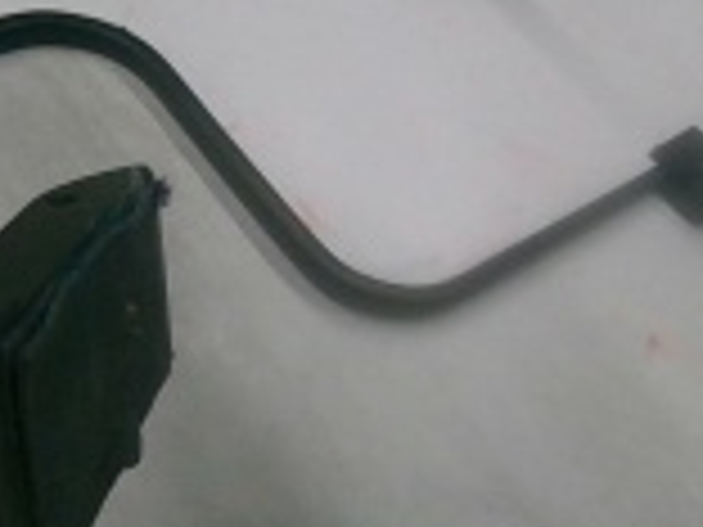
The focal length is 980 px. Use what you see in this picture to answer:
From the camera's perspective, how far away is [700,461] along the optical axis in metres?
0.160

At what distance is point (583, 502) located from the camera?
0.491 feet

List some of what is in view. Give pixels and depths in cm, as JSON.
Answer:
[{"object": "board", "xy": [223, 141], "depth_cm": 16.9}]

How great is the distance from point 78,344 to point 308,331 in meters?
0.078

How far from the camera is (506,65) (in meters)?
0.202

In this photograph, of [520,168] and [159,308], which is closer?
[159,308]

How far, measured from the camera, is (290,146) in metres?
0.172

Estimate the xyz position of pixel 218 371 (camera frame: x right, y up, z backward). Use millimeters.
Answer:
(-19, -16, -147)

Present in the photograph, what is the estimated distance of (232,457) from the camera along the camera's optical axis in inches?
5.51

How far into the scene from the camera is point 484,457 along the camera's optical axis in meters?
0.150

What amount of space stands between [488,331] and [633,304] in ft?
0.101

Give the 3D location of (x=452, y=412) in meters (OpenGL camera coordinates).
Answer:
(0.016, -0.023, -0.153)

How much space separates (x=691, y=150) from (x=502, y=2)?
0.054 m

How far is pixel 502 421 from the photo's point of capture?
15.4 centimetres

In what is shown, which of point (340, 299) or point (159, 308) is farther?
point (340, 299)

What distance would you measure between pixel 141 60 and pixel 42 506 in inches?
4.61

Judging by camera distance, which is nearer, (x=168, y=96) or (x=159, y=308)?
(x=159, y=308)

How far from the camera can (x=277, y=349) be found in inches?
5.98
